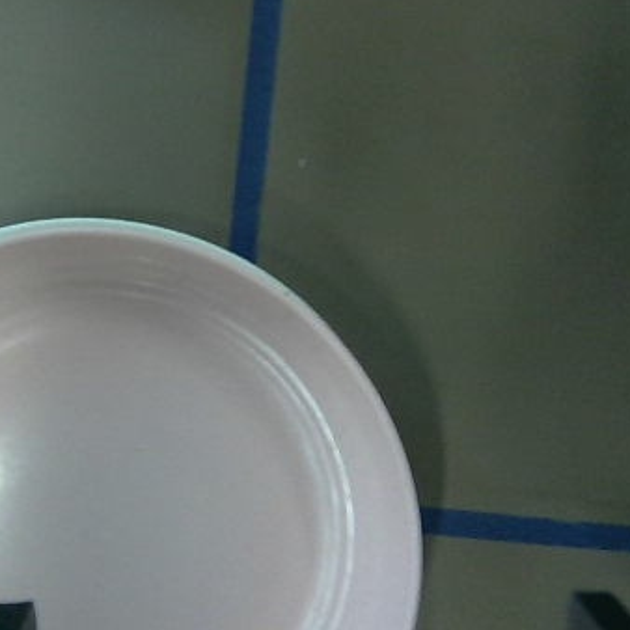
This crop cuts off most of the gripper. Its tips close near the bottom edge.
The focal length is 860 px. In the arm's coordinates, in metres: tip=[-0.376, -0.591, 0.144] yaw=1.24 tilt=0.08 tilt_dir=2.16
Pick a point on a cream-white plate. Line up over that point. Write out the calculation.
Cream-white plate: at (94, 420)
Going straight down, the gripper lands at: (247, 455)
Error right in the image: about -0.052 m
Error up in the image: about 0.014 m
Image right, in the arm's axes = (cos(yaw), sin(yaw)) = (cos(1.24), sin(1.24)) = (0.325, 0.946)
Image up, in the arm's axes = (-sin(yaw), cos(yaw)) = (-0.946, 0.325)
Move = error right * image right + error up * image up = -0.052 * (0.325, 0.946) + 0.014 * (-0.946, 0.325) = (-0.030, -0.045) m
Goal = tip + move = (-0.376, -0.591) + (-0.030, -0.045) = (-0.406, -0.636) m
Length of the move = sqrt((-0.030)^2 + (-0.045)^2) = 0.054 m
Lined up before moving (within 0.02 m)? 0.054 >= 0.02, so no
